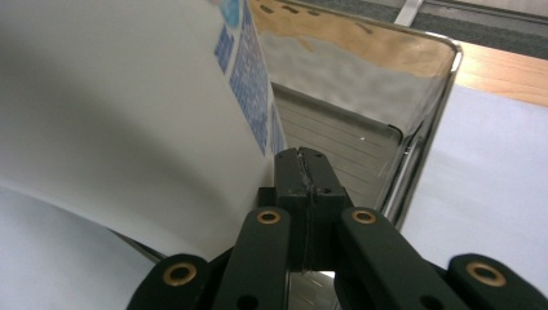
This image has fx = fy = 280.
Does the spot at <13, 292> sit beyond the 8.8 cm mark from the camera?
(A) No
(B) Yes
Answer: B
